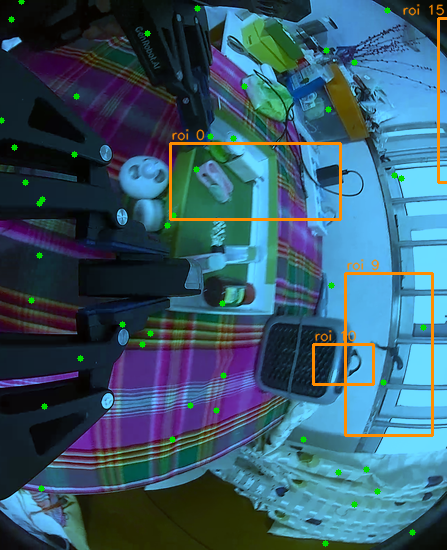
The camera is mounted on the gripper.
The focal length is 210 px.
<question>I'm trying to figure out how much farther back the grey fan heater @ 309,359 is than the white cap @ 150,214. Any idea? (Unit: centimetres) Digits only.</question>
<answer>7.3</answer>
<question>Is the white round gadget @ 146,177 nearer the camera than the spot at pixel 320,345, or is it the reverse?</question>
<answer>white round gadget @ 146,177</answer>
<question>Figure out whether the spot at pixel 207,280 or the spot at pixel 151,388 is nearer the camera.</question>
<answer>spot at pixel 151,388</answer>
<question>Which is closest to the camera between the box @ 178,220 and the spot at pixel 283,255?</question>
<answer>box @ 178,220</answer>
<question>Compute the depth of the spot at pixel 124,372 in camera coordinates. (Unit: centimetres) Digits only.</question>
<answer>15.9</answer>
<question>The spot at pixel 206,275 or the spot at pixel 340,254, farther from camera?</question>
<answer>spot at pixel 340,254</answer>
